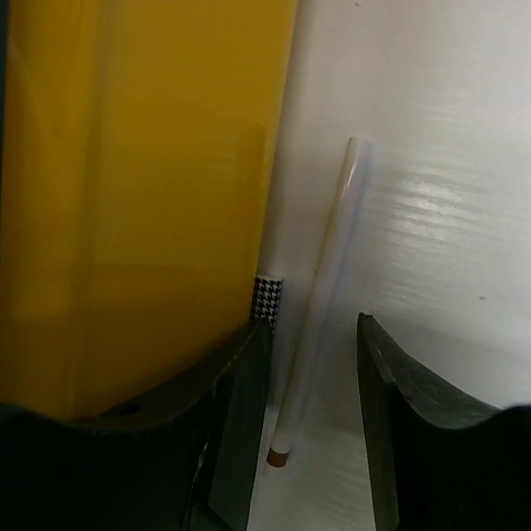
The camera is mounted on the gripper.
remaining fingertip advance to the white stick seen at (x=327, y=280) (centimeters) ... 1.5
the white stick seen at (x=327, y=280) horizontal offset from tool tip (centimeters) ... right by 0.5
